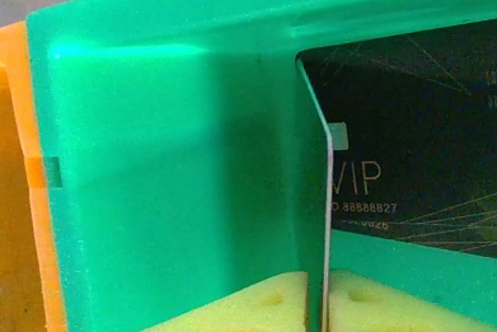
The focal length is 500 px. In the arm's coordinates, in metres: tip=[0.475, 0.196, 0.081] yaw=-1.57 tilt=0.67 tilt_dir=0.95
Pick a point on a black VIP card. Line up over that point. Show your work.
Black VIP card: at (495, 139)
Where the gripper would land: (423, 215)
Offset right in the image ≈ 0.020 m
Offset up in the image ≈ 0.023 m
Image right, in the arm's axes = (cos(yaw), sin(yaw)) = (cos(-1.57), sin(-1.57)) = (0.001, -1.000)
Image up, in the arm's axes = (-sin(yaw), cos(yaw)) = (1.000, 0.001)
Move = offset right × image right + offset up × image up = 0.020 × (0.001, -1.000) + 0.023 × (1.000, 0.001) = (0.023, -0.020) m
New position = tip + move = (0.475, 0.196) + (0.023, -0.020) = (0.498, 0.176) m
Distance to move = √(0.023² + (-0.020)²) = 0.030 m
Lined up before moving (within 0.02 m)? 0.030 ≥ 0.02, so no
